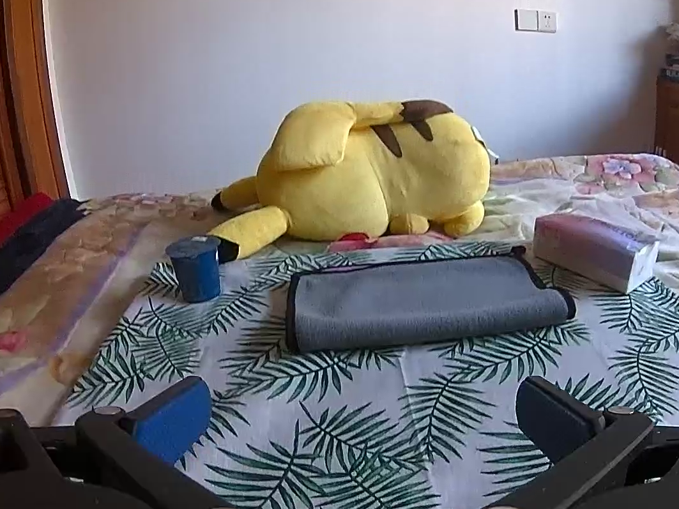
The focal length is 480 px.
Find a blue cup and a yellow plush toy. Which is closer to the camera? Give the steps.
Blue cup: pixel (196, 268), depth ≈ 52.2 cm
Yellow plush toy: pixel (381, 173), depth ≈ 72.7 cm
Compare the depths: 52.2 < 72.7
Closer: blue cup
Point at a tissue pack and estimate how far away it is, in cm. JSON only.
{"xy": [595, 249], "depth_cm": 52.7}
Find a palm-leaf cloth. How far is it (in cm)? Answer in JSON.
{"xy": [362, 403], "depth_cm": 37.2}
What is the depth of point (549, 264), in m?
0.593
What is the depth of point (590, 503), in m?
0.060
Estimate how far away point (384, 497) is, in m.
0.282
